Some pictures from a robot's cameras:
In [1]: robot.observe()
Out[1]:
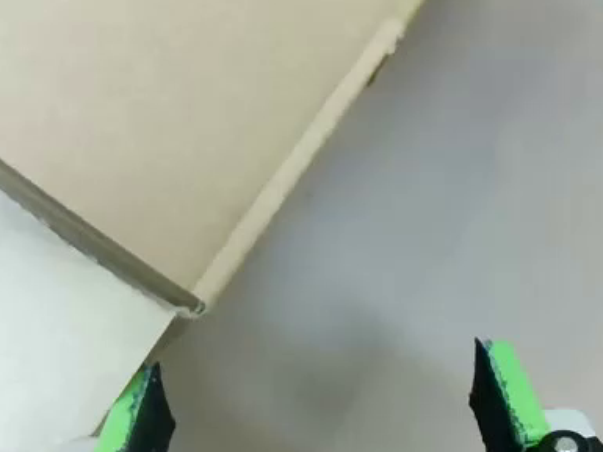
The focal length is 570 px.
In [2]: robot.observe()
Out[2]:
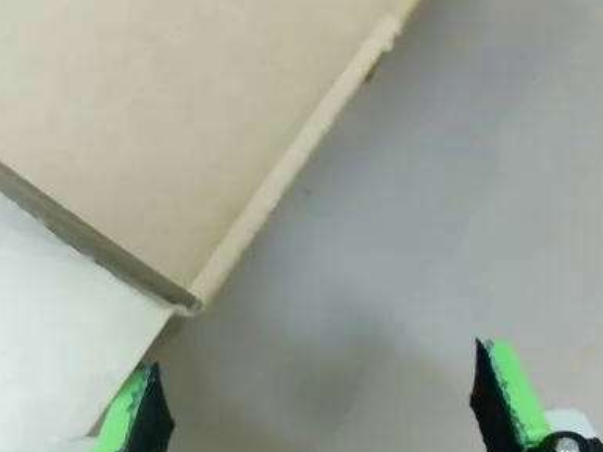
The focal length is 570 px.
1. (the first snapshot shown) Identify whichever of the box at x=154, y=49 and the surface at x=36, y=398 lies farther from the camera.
The box at x=154, y=49.
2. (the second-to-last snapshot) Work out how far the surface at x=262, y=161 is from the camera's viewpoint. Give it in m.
0.14 meters.
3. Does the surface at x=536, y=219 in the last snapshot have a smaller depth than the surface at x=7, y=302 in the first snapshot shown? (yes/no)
No.
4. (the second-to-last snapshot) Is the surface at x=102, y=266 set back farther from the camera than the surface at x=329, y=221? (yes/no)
No.
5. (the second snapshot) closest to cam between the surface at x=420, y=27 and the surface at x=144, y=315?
The surface at x=144, y=315.
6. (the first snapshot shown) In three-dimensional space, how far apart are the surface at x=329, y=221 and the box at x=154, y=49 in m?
0.14 meters.
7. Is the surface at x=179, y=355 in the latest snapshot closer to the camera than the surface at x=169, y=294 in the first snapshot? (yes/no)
No.
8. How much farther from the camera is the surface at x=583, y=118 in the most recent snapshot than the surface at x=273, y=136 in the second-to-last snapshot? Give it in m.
0.14 meters.
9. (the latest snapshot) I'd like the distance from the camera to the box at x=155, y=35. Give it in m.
0.14 meters.
